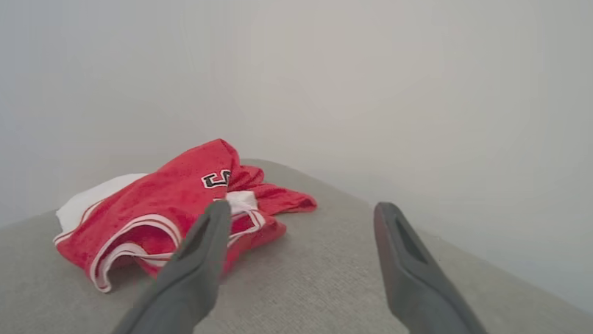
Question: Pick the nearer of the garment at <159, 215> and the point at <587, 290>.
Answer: the garment at <159, 215>

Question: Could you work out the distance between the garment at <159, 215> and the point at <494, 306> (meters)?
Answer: 0.295 m

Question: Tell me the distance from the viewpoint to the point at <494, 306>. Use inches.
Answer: 12.3 in

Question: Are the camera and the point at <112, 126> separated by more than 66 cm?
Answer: yes

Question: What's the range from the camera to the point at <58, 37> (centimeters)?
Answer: 78.4 cm

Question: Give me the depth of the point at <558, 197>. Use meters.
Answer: 0.435 m

